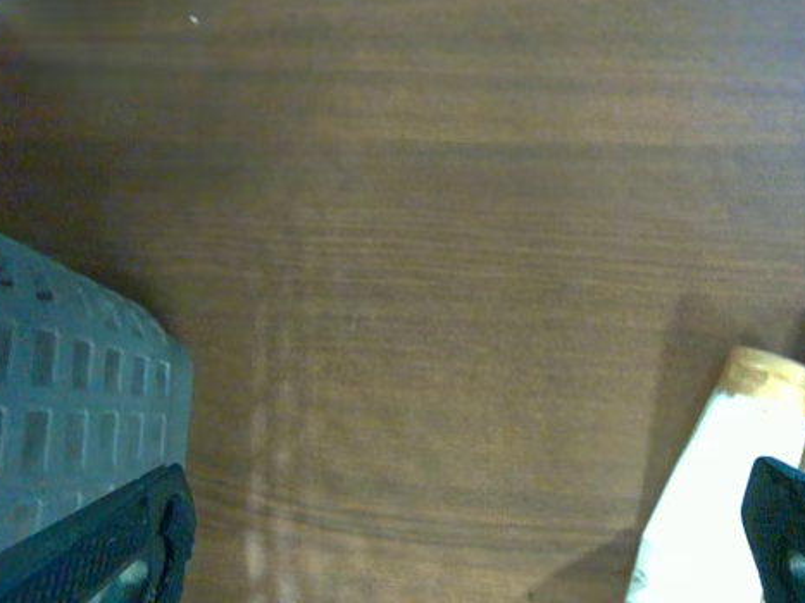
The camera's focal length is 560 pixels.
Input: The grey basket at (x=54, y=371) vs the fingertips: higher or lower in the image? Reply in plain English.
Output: The grey basket at (x=54, y=371) is higher in the image.
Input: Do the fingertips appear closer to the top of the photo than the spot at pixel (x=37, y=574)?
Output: Yes.
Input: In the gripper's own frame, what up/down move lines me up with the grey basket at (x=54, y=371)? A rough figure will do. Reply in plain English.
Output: The TCP, moving up or down in the gripper's own frame to center on the grey basket at (x=54, y=371), needs to go 7 centimeters down.
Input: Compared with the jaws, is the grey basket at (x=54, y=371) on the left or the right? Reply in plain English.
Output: The side of the gripper that the grey basket is on is the left.
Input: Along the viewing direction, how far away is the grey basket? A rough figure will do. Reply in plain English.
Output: The grey basket lies at roughly 24 centimeters from the camera.
